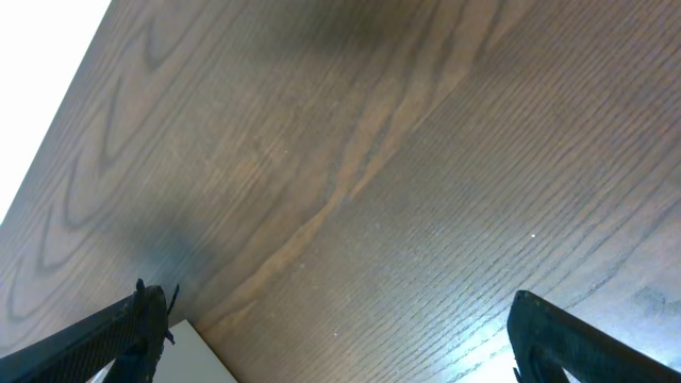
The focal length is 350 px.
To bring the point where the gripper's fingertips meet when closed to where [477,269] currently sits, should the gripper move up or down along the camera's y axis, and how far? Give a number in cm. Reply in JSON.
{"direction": "down", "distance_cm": 2.5}

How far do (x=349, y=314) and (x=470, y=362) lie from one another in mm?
102

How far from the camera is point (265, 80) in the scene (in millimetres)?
315

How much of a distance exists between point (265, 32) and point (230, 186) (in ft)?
0.483

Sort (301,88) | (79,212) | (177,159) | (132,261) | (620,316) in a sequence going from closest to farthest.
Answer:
(620,316) < (301,88) < (177,159) < (132,261) < (79,212)

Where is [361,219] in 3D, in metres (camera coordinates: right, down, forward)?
(0.020, 0.025, 0.290)

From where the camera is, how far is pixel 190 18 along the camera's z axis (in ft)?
1.117

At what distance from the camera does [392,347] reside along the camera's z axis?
28.9 centimetres

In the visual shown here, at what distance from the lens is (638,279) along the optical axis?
22.2cm

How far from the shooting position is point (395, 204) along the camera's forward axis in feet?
0.915

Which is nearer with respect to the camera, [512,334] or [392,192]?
[512,334]

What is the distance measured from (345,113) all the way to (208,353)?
0.918 ft

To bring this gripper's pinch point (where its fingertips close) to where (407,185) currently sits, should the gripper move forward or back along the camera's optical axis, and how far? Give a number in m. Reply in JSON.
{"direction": "forward", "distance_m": 0.179}

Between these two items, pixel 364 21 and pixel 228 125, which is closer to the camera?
pixel 364 21

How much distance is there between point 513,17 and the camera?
23.8cm

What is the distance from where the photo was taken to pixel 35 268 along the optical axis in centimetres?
47.0

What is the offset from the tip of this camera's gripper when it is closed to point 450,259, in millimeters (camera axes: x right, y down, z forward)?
(88, 19, 171)

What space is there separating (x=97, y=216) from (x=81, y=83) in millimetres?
160

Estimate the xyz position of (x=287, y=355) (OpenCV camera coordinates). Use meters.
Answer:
(-0.047, 0.158, 0.328)

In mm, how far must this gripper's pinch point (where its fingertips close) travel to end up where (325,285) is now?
219

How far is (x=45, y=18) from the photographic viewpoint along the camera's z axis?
1.143ft

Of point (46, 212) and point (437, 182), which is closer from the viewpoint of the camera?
point (437, 182)

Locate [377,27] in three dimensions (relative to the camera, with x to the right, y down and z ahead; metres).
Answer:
(0.032, -0.129, 0.273)

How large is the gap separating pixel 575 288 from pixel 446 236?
91 mm

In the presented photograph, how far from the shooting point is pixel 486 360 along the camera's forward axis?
0.261 meters

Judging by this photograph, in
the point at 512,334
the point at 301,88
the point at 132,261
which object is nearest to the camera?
the point at 512,334

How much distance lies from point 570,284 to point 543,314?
196 mm
